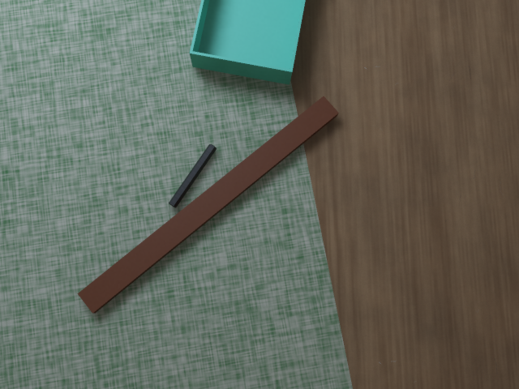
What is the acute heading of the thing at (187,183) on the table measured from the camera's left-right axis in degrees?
57
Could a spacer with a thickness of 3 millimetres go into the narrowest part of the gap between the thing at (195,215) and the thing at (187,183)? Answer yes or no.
Yes
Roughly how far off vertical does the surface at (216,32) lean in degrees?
90
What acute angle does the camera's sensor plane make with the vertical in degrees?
79
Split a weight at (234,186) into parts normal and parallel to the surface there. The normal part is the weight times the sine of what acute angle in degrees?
90
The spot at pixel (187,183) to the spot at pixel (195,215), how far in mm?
31
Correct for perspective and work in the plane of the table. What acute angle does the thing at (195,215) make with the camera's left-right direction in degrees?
40
